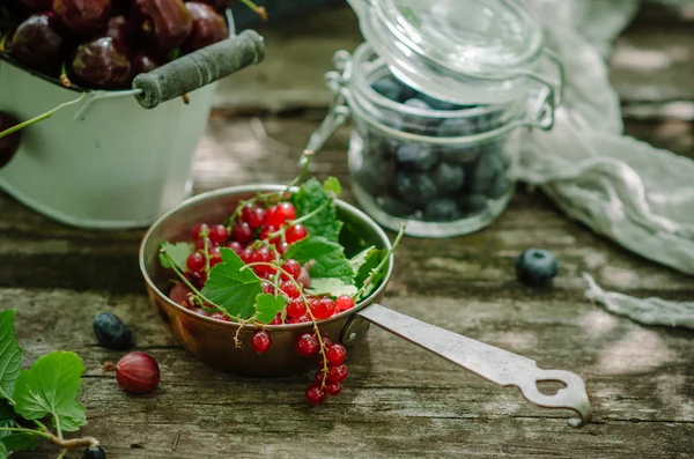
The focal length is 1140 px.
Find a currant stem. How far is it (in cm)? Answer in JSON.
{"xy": [308, 311], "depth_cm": 41.6}
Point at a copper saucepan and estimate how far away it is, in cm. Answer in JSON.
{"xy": [334, 327], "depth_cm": 42.7}
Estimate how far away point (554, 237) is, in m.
0.555
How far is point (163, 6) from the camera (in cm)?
46.3
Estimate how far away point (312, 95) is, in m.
0.663
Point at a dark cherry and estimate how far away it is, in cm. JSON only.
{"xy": [102, 64], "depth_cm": 45.9}
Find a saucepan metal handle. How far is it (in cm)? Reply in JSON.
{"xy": [484, 362], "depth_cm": 40.4}
